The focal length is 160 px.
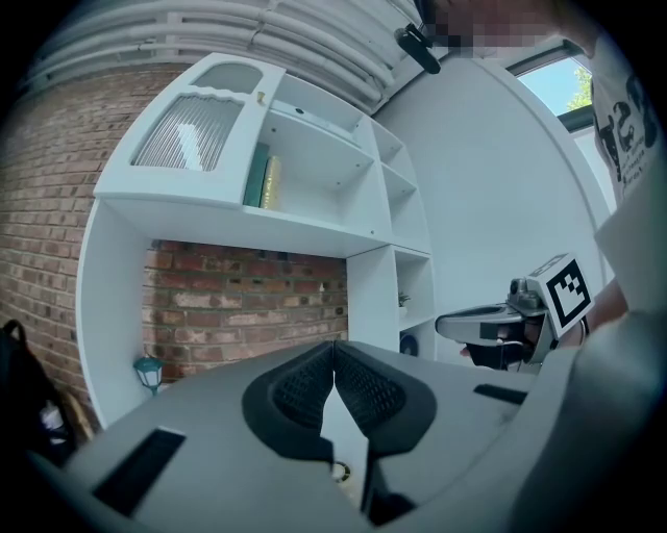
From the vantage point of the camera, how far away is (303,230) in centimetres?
36.4

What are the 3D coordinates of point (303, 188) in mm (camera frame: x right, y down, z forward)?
(-122, -325, 626)

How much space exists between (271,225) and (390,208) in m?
0.70

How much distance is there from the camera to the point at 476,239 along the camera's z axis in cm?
60.1

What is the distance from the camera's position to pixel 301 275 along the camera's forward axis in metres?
0.65

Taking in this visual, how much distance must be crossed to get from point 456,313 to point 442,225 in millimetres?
777

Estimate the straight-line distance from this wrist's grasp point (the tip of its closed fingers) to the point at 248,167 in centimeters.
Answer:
33.2

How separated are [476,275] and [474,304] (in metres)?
0.14

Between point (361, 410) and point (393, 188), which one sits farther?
point (393, 188)

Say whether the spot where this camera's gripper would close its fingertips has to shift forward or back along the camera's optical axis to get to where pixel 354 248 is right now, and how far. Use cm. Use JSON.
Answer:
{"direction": "forward", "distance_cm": 41.4}

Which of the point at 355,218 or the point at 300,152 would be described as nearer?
the point at 300,152

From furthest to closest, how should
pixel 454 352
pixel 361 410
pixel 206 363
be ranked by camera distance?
pixel 454 352
pixel 206 363
pixel 361 410

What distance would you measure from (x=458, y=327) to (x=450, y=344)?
711 millimetres

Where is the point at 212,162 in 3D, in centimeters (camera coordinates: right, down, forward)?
(-22.5, -19.2, 22.1)

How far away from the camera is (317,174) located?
59.5cm

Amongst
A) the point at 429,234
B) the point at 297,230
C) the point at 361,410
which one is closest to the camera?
the point at 361,410

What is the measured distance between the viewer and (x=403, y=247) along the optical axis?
51.2 centimetres

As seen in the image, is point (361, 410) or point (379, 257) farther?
point (379, 257)

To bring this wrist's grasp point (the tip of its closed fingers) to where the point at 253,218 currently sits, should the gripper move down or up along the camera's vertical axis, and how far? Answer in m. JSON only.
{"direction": "up", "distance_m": 0.147}

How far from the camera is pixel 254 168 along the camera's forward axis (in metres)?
0.35

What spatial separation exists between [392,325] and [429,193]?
2.706 feet

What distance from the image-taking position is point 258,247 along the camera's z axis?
1.577 ft

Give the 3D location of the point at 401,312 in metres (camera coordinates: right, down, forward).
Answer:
(0.261, 0.181, 0.554)

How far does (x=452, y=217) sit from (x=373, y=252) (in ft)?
1.86

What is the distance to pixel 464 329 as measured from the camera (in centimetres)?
14.8

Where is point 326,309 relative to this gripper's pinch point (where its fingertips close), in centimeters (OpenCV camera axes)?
(-3.4, 14.6, 57.8)

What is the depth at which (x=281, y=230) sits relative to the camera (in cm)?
35.8
